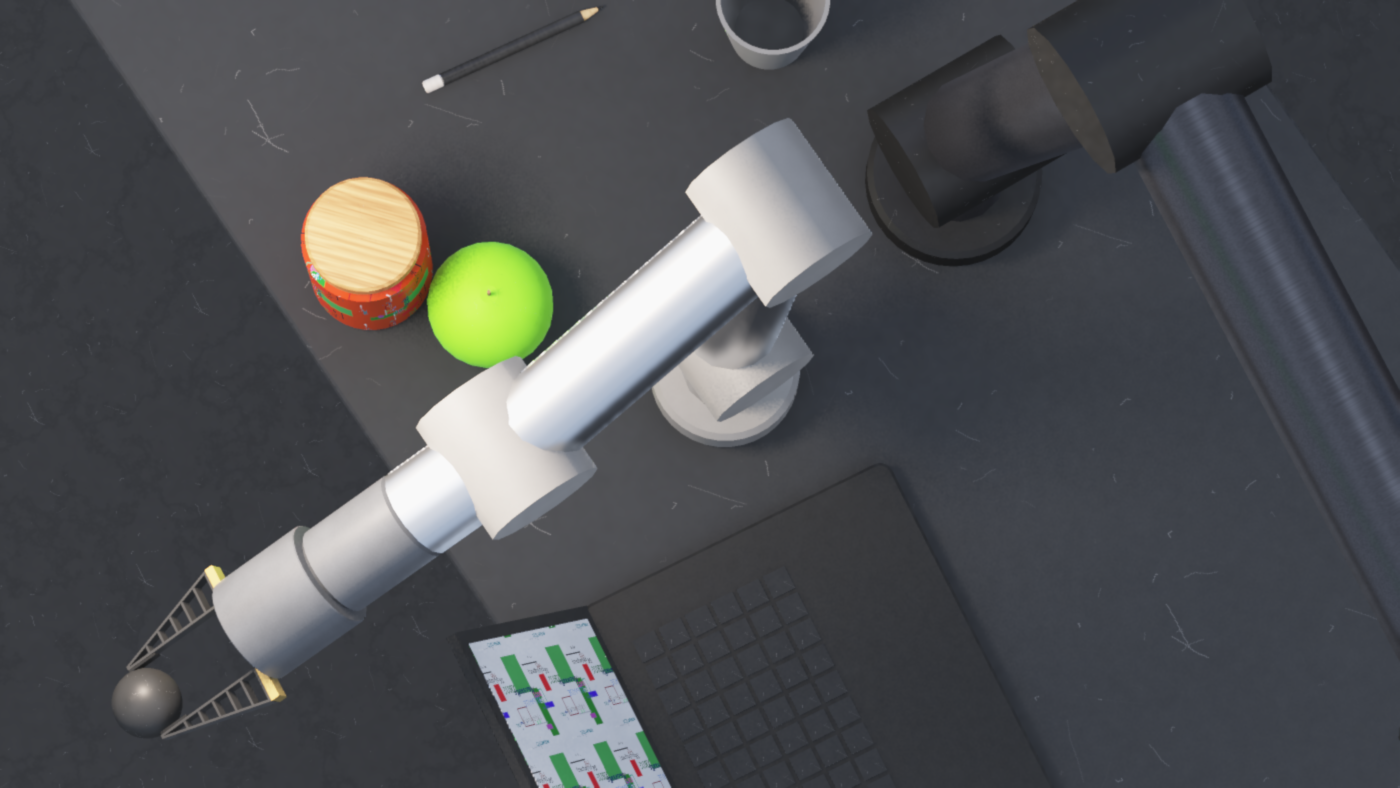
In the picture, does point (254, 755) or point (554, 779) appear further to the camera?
point (254, 755)

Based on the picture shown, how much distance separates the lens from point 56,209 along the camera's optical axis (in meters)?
4.476

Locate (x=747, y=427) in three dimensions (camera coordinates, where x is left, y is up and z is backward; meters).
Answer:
(-0.031, -0.022, -3.510)

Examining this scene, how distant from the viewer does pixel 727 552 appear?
11.548ft

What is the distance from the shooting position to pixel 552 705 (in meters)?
3.392

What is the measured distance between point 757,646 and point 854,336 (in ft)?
0.714

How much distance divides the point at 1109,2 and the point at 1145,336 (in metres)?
0.812

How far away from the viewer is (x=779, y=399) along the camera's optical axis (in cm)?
351.3

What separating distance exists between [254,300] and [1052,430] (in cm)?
110.2

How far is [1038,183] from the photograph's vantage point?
3541 mm

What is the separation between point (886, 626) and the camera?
3.513 meters

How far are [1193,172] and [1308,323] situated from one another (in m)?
0.098

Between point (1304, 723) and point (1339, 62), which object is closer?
point (1304, 723)

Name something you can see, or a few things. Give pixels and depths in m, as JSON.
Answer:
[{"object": "ball", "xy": [146, 702], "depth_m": 3.241}, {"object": "pen", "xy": [508, 49], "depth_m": 3.576}]

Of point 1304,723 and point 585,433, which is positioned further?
point 1304,723

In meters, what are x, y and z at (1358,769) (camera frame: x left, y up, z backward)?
(-0.430, -0.245, -3.515)

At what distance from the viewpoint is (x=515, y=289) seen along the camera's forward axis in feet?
11.429

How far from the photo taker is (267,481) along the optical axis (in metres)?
4.442
